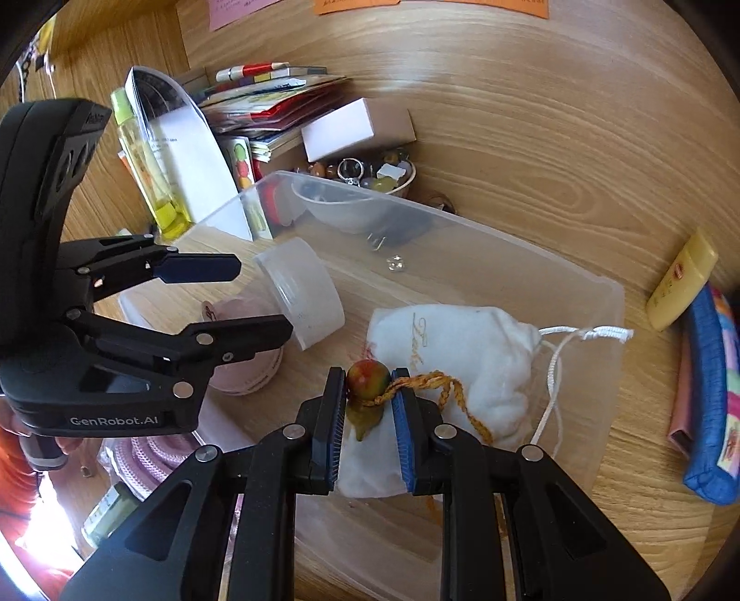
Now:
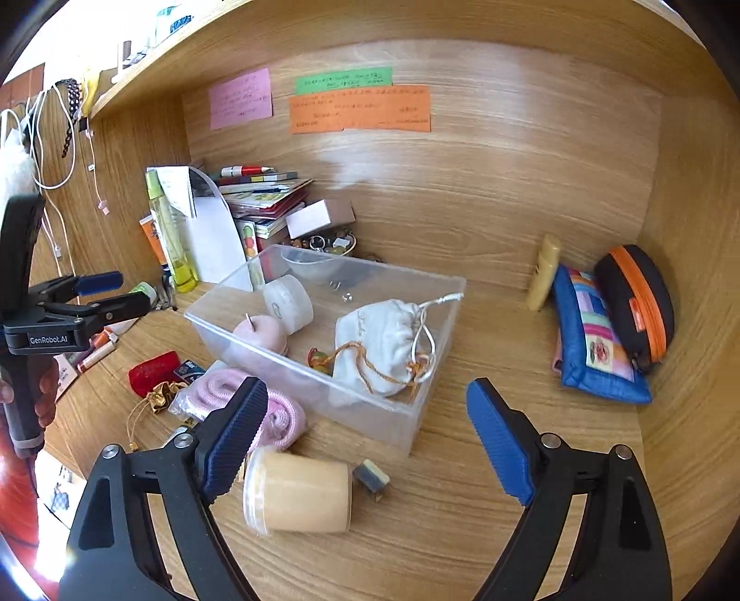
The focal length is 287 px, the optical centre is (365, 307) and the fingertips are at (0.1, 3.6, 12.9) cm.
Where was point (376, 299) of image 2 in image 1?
[446, 279]
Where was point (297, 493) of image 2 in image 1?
out of view
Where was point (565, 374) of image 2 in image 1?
[691, 471]
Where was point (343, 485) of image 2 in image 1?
out of view
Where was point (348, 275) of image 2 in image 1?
[397, 225]
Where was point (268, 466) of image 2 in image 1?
out of view
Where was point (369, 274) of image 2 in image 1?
[432, 225]
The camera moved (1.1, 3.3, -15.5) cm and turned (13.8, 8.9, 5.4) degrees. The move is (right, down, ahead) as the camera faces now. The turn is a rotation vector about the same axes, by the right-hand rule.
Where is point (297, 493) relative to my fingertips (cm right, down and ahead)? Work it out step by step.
Same point in image 1: out of view, so can't triangulate
Depth by eye: about 14.5 cm
Right of the camera: about -4.2 cm
Down from the camera: about 11.4 cm
From the fingertips = (right, down, depth) - fingertips = (-4.2, 11.4, 14.5) - (0.1, 3.6, 12.9) = (-4.3, 7.8, 1.6) cm
Between the fingers? no
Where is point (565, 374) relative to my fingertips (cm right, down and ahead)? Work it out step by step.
Same point in image 1: (691, 471)
Lens distortion: too large to triangulate
Depth by eye: about 21.9 cm
Right of the camera: about 19.1 cm
Down from the camera: about 6.4 cm
From the fingertips = (right, down, depth) - fingertips = (19.1, 6.4, 21.9) - (0.1, 3.6, 12.9) = (19.0, 2.8, 9.0) cm
Between the fingers? no
